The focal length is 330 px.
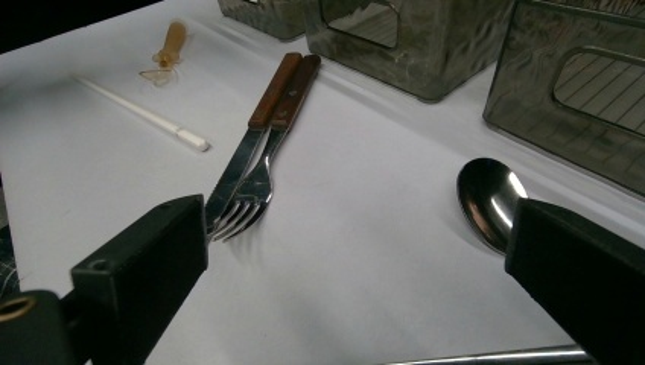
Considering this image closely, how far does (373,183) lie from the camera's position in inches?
7.62

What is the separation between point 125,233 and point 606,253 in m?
0.094

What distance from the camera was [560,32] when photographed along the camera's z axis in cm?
15.3

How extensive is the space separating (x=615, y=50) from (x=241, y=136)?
0.697ft

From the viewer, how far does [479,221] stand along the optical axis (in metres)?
0.154

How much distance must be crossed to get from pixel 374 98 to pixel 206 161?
13.3cm

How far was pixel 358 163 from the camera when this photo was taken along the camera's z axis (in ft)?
0.677

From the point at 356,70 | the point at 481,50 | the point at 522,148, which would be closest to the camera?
the point at 522,148

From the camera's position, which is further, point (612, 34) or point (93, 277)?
point (612, 34)

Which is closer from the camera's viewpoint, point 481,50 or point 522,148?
point 522,148

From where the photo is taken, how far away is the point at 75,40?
437 mm

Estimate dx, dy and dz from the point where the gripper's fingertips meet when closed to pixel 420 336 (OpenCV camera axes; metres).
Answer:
(0.031, 0.056, 0.021)

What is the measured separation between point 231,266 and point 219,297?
1.6 centimetres

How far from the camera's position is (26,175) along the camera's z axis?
24.8 centimetres

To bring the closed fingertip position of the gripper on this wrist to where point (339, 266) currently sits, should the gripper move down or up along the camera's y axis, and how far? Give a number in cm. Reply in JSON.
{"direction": "down", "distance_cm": 3.4}

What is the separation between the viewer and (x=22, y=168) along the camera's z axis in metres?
0.255

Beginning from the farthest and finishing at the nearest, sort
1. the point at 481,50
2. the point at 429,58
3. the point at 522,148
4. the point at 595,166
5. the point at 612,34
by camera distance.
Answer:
1. the point at 481,50
2. the point at 429,58
3. the point at 522,148
4. the point at 595,166
5. the point at 612,34

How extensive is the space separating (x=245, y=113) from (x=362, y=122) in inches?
3.73

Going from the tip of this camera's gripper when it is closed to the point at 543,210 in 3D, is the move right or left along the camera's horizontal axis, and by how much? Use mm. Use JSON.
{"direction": "right", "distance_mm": 40}

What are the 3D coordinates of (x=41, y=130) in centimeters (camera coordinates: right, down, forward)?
(-24.8, -4.6, 29.0)

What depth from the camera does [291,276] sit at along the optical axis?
16.0 cm

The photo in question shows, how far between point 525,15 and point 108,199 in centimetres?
26.2

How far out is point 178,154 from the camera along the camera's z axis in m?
0.239

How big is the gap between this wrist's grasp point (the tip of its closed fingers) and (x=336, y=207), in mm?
73

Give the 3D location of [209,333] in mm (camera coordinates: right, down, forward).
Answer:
(-50, 67, 146)

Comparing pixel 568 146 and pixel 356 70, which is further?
pixel 356 70

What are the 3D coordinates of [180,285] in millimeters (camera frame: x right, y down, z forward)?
(-34, 24, 79)
